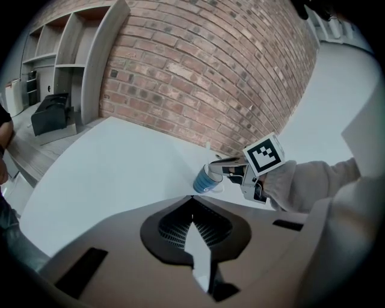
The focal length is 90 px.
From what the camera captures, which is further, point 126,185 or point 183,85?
point 183,85

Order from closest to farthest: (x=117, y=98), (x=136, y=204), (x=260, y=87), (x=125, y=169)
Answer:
(x=136, y=204)
(x=125, y=169)
(x=117, y=98)
(x=260, y=87)

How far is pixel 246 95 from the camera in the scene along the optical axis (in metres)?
0.449

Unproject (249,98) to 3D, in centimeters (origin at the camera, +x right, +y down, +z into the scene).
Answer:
(35.5, -33.8, 45.9)

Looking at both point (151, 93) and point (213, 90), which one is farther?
point (213, 90)

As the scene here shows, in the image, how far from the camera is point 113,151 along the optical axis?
0.266 m

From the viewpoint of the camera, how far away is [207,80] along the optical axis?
38.3 centimetres

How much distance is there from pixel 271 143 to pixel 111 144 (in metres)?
0.473

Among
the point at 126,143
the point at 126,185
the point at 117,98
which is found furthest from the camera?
the point at 117,98

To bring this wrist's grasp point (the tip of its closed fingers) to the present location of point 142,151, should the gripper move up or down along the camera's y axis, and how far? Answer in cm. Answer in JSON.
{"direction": "up", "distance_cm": 5.7}

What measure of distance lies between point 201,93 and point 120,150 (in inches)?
17.82

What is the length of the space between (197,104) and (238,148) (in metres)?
0.490

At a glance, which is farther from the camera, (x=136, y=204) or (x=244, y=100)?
(x=244, y=100)

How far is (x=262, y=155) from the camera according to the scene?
5.72 inches

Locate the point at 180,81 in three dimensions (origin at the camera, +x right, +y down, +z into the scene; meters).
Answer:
(-0.053, -0.344, 0.370)

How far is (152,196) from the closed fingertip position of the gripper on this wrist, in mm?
185

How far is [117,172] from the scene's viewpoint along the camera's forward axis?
22.8cm

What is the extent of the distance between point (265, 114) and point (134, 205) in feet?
2.904

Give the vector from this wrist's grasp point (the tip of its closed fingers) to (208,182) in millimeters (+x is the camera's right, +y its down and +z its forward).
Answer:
(41, 33, 151)

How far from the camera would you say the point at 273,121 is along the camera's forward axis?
590 mm

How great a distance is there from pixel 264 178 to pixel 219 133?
0.470 m

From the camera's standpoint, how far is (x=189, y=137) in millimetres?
571

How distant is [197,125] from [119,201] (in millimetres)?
504

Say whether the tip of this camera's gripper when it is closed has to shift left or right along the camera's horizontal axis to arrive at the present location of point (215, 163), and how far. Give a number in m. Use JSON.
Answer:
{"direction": "right", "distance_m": 0.062}

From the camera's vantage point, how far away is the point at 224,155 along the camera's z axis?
2.320ft

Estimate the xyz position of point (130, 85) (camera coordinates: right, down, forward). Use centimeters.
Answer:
(-30.1, -32.8, 33.3)

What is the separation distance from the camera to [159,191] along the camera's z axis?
10.09 inches
